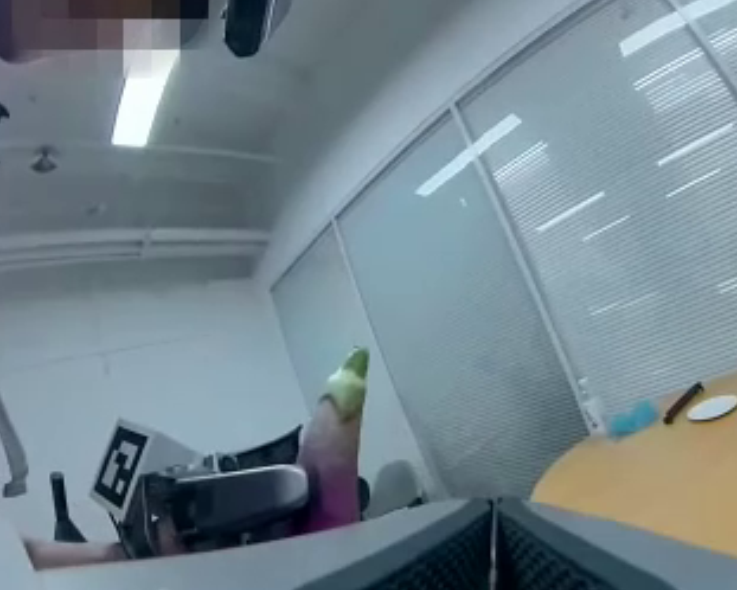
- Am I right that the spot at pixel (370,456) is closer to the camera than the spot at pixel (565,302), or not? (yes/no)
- No
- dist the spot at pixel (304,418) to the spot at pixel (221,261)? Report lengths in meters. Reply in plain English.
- I'd say 1.54 meters.
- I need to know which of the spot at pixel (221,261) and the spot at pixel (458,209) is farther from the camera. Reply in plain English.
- I think the spot at pixel (221,261).
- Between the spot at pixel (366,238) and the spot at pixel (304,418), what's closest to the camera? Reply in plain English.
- Looks like the spot at pixel (366,238).
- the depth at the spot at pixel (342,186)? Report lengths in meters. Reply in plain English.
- About 2.38 meters.
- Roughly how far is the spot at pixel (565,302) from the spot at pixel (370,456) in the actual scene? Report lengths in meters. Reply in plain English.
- Looks like 1.71 meters.
